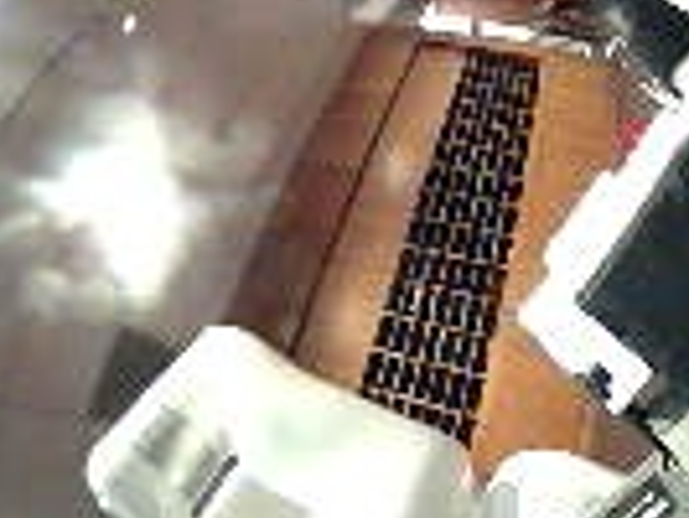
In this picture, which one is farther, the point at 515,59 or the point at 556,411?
the point at 515,59

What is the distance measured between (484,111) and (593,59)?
4.602 ft

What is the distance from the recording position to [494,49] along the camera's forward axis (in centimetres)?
378.3

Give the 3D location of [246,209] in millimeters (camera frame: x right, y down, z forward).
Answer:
(-846, -416, 3399)

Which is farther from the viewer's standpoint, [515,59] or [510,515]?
[515,59]

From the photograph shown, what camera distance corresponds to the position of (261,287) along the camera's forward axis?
136.78 inches

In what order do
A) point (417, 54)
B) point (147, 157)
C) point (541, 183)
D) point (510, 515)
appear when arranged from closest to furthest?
point (510, 515), point (147, 157), point (541, 183), point (417, 54)

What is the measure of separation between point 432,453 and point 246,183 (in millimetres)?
3281

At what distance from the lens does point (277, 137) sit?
3477mm

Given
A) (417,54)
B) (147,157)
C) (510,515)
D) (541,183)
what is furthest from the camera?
(417,54)

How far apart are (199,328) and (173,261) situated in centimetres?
67.7

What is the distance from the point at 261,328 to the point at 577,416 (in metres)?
2.58

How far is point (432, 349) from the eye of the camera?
2.81 meters

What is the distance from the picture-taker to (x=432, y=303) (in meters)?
3.04

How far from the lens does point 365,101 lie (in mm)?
3970

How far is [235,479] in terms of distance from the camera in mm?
359

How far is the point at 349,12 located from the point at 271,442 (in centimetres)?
437.1

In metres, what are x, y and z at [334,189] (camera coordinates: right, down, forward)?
(-0.108, -0.641, 3.650)

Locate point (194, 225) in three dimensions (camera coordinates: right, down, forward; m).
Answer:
(-1.110, -0.247, 2.900)

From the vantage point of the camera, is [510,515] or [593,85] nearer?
[510,515]

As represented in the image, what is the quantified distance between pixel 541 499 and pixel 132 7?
262.6 cm

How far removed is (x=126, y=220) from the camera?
7.763 ft

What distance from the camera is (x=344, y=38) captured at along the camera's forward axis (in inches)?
151.03
